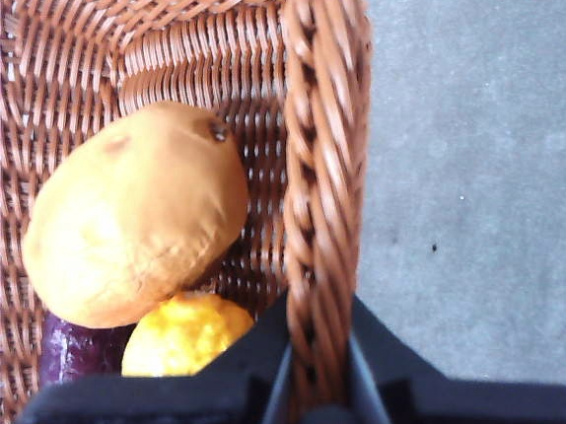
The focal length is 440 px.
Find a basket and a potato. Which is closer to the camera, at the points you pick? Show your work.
Basket: pixel (263, 46), depth ≈ 18.0 cm
Potato: pixel (143, 206), depth ≈ 13.4 cm
Comparison: 13.4 < 18.0
Closer to the camera: potato
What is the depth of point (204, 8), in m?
0.191
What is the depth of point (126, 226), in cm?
13.1
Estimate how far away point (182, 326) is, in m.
0.142
